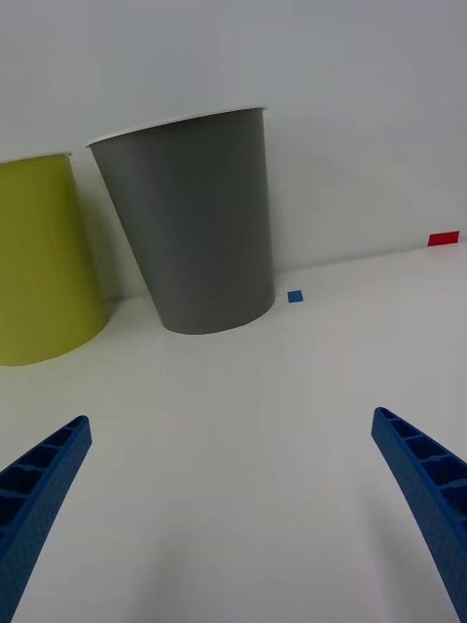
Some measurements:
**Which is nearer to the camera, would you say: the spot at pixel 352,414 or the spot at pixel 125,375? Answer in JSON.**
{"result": "spot at pixel 352,414"}

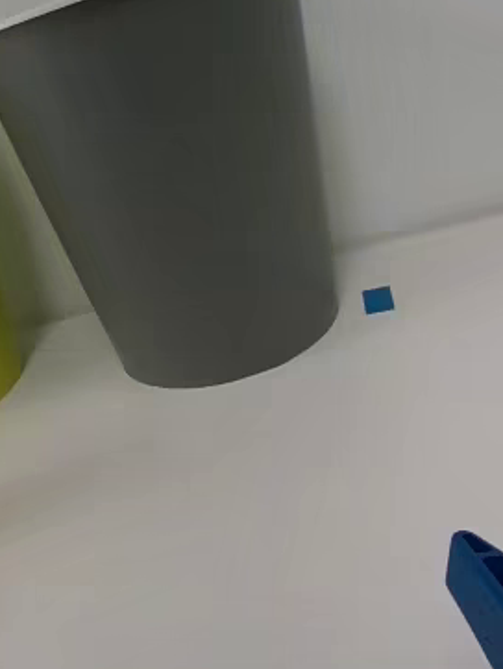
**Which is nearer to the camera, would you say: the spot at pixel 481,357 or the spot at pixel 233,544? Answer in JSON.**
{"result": "spot at pixel 233,544"}

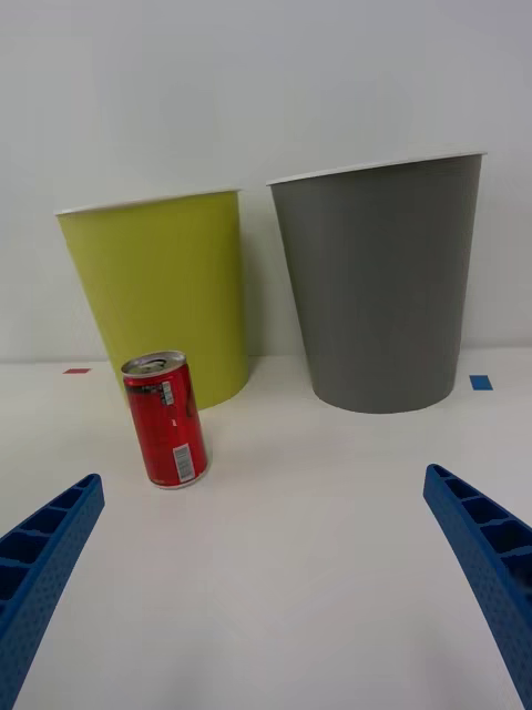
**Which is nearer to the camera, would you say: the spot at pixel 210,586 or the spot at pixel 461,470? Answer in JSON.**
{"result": "spot at pixel 210,586"}

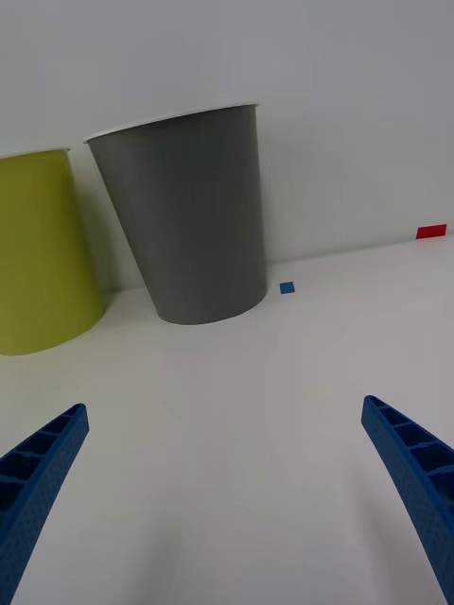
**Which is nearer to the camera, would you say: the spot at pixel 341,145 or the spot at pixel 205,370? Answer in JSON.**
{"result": "spot at pixel 205,370"}

